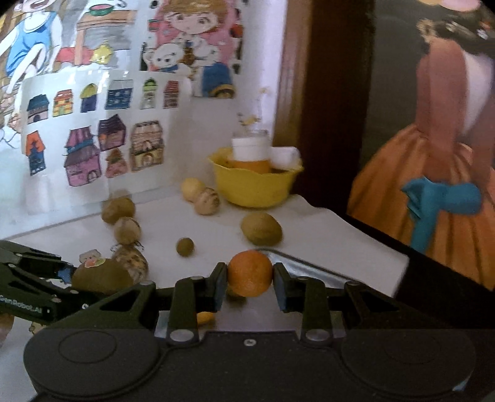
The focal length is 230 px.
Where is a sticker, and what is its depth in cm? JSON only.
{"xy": [81, 164], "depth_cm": 34.9}
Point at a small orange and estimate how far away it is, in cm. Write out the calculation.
Location: (250, 272)
Edge pixels: (250, 250), (250, 297)
Size in pixels = 297 - 250 = 47 px
True size ≈ 3.0 cm
Depth = focal length · true size / size in pixels = 230 · 3.0 / 47 = 14.7 cm
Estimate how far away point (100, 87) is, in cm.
31.0
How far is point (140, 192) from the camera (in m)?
0.468
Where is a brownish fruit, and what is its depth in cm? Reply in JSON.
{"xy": [117, 208], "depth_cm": 37.4}
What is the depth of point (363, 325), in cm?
5.5
